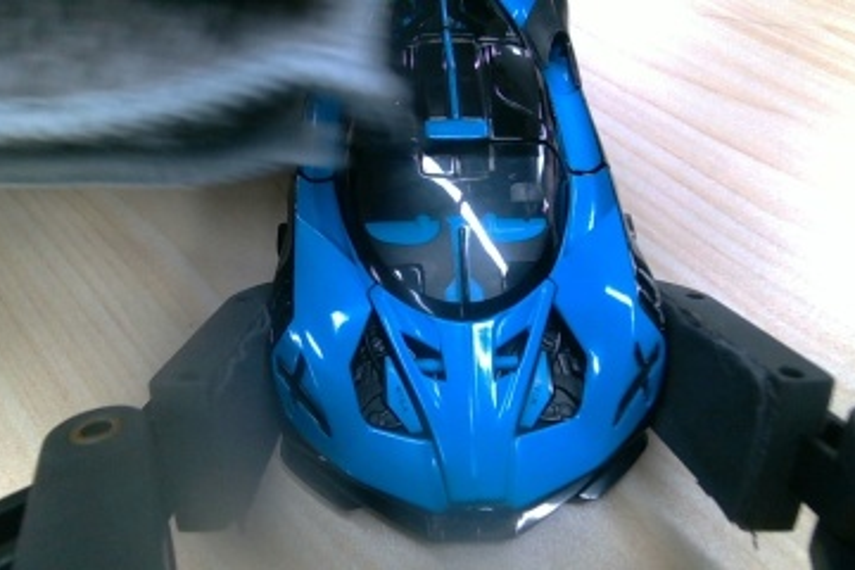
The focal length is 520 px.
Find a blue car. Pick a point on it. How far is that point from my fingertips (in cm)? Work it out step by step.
Where the fingertips would meet: at (457, 324), depth ≈ 11.2 cm
Blue car: at (469, 355), depth ≈ 7.4 cm
Forward = object depth - fingertip depth = 7.4 - 11.2 = -3.8 cm
Right of the fingertips ≈ -0.1 cm
Down from the fingertips ≈ 0.2 cm
Total distance = √(forward² + right² + down²) = √((-3.8)² + (-0.1)² + 0.2²) = 3.8 cm
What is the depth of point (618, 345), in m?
0.075
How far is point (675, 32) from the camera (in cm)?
16.2
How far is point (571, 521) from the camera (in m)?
0.092
